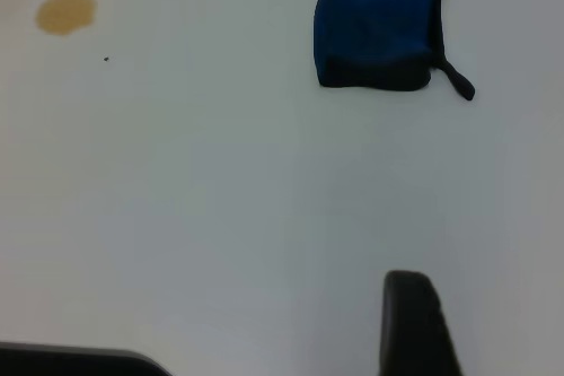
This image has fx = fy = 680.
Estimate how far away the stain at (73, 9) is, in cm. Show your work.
Actual size ≈ 5.5 cm
Edges: (37, 25), (94, 1)
Apparent size = √((94 − 37)² + (25 − 1)²) = 62 px
Distance from the camera = focal length × actual size / apparent size = 680 × 5.5 / 62 = 60.3 cm
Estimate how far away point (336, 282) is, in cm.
49.6
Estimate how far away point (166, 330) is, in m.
0.478
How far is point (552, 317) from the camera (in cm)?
48.3
